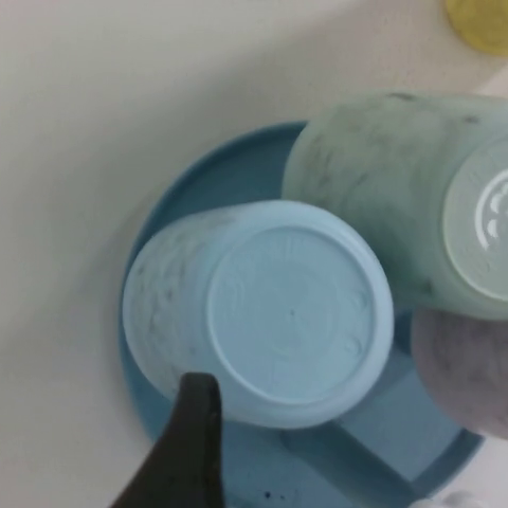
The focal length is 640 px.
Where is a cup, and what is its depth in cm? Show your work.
Location: (266, 295)
Edge pixels: (258, 203), (258, 424)
Apparent span = 424 - 203 = 221 px
Real span: about 5.6 cm
Distance = focal length * real span / apparent span = 640 * 5.6 / 221 = 16.2 cm
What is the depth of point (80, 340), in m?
0.312
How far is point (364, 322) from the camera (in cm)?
16.1
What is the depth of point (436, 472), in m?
0.319
